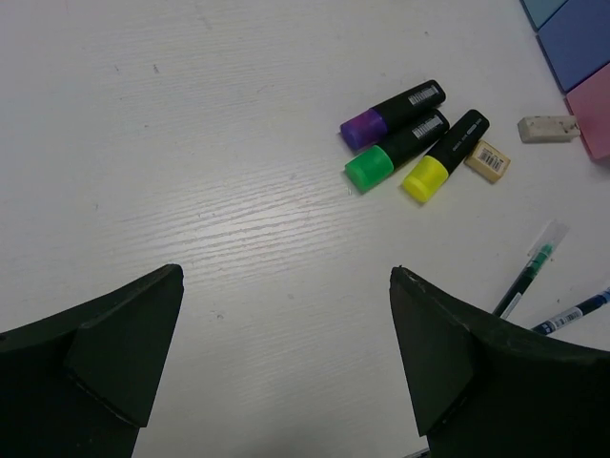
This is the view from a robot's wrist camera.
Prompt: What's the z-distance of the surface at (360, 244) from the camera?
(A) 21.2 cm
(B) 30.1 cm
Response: (B)

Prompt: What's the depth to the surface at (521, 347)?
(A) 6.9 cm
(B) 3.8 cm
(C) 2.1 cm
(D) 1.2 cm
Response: (A)

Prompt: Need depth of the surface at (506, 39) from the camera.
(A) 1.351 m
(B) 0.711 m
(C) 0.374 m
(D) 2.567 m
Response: (C)

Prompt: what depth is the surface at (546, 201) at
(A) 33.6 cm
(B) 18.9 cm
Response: (A)

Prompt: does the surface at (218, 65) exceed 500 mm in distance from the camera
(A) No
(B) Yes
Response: (A)

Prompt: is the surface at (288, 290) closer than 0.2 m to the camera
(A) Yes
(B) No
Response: (B)

